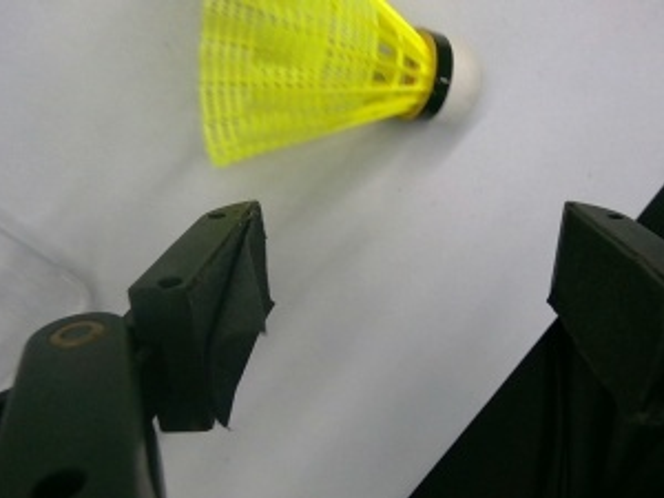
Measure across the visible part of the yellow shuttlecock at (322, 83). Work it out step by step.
Physical size ≈ 8.9 cm
Opposite edges: (200, 83), (476, 83)
Size in the image = 476 - 200 = 276 px
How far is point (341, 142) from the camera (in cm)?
15.6
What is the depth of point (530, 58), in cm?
16.9
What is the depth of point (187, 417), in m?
0.08
